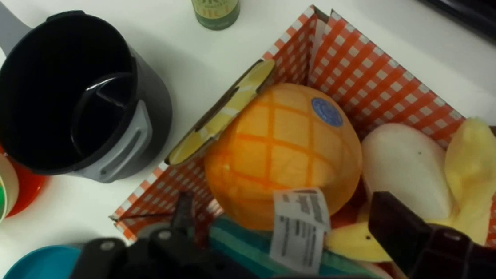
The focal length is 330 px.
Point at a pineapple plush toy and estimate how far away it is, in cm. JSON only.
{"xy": [283, 151], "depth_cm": 14.7}
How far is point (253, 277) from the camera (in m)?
0.09
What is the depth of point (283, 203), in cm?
11.4
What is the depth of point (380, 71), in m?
0.19
